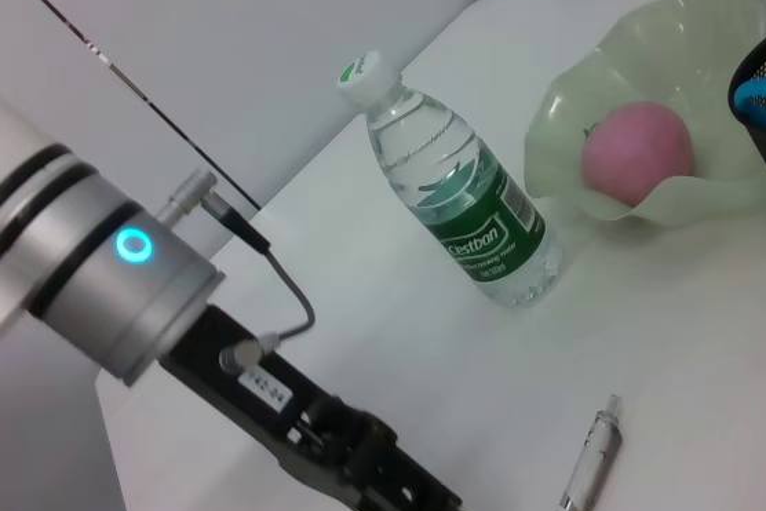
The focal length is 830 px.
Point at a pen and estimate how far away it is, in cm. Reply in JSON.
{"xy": [588, 471], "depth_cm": 39.4}
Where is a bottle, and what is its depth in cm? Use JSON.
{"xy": [455, 188], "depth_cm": 47.0}
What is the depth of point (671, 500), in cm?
36.0
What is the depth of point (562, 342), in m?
0.472
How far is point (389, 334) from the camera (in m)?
0.587
